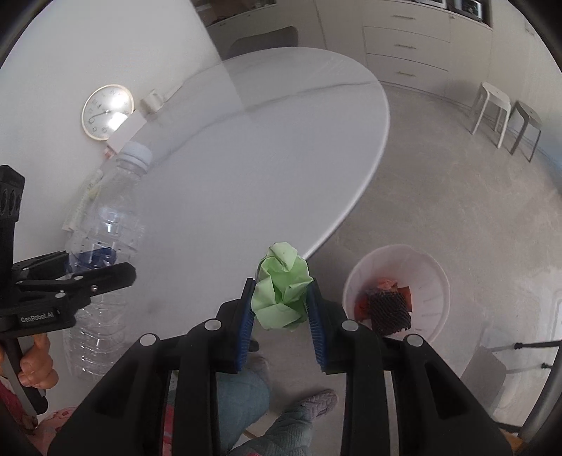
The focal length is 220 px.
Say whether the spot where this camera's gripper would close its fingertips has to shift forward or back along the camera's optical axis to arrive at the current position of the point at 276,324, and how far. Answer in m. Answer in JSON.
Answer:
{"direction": "back", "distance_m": 0.023}

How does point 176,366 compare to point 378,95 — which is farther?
point 378,95

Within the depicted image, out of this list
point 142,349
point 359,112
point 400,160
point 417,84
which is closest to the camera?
point 142,349

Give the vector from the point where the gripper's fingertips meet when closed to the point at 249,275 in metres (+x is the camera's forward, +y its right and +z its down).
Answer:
(0.160, -0.043, 0.025)

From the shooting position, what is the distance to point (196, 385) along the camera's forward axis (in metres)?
0.051

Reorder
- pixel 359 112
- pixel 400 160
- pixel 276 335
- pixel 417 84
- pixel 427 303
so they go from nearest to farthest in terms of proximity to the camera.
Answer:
pixel 359 112 → pixel 427 303 → pixel 276 335 → pixel 400 160 → pixel 417 84

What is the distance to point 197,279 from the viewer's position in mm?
310

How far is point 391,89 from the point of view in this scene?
1548 millimetres

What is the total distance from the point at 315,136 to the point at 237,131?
7.63 inches

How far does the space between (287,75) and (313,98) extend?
20.8 centimetres

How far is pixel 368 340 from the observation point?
0.073 meters

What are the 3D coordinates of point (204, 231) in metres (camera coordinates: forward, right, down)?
(0.349, -0.127, 0.001)

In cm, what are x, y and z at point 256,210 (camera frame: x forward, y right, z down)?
(33.6, -3.8, -3.0)

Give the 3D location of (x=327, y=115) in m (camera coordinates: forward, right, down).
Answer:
(0.400, 0.097, -0.239)

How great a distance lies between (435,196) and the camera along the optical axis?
100.8cm

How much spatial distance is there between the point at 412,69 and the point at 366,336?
2276 millimetres

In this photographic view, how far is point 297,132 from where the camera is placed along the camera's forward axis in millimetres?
397

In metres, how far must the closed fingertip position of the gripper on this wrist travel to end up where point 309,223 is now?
0.180

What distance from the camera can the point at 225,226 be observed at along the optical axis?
13.39 inches

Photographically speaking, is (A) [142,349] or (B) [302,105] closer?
(A) [142,349]

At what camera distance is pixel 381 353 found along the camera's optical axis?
0.069 m

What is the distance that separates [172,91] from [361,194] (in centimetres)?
105.9

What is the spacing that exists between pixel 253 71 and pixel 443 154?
1.307 m

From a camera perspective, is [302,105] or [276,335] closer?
[302,105]

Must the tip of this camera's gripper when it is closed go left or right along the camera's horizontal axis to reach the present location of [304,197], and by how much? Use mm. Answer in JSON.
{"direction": "right", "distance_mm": 35}

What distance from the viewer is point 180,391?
0.047 m

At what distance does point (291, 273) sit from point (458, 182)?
1456mm
